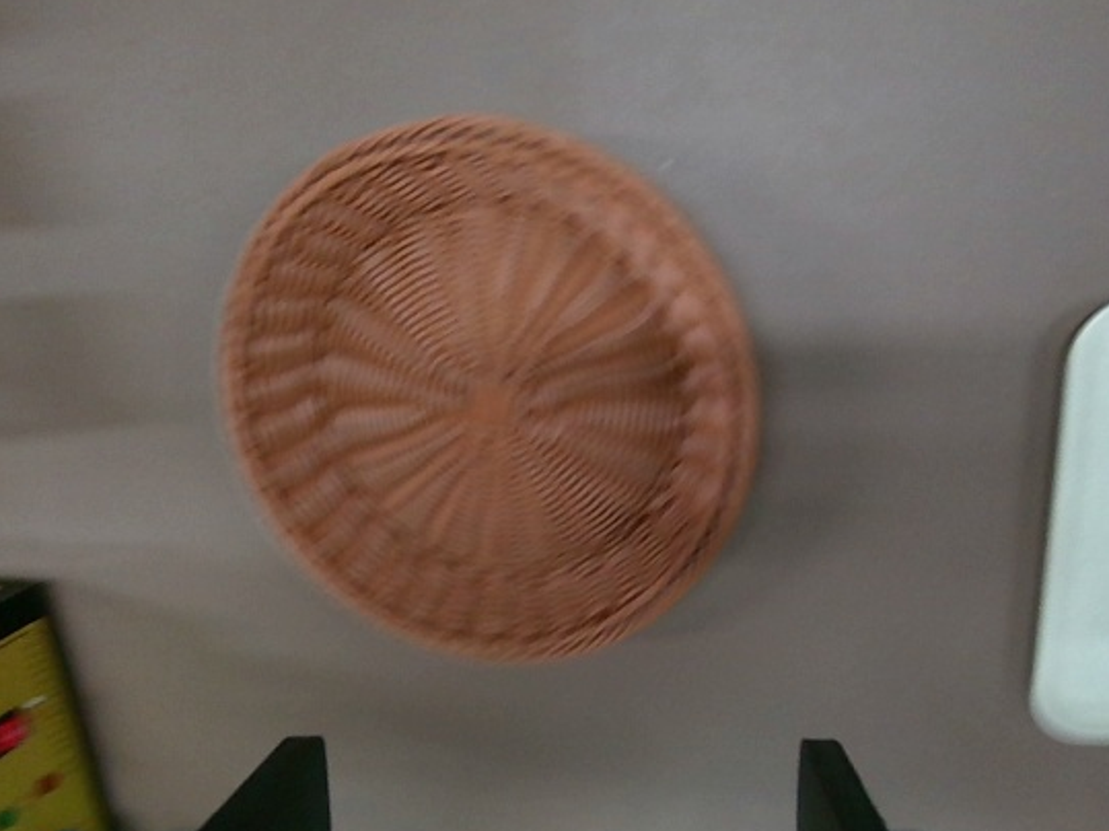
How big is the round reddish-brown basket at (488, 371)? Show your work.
Physical size ≈ 28.7 cm
Edges: (291, 188), (688, 585)
Apparent size = √((688 - 291)² + (585 - 188)²) = 561 px
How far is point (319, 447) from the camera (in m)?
0.48
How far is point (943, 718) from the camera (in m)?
0.51
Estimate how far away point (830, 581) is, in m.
0.48
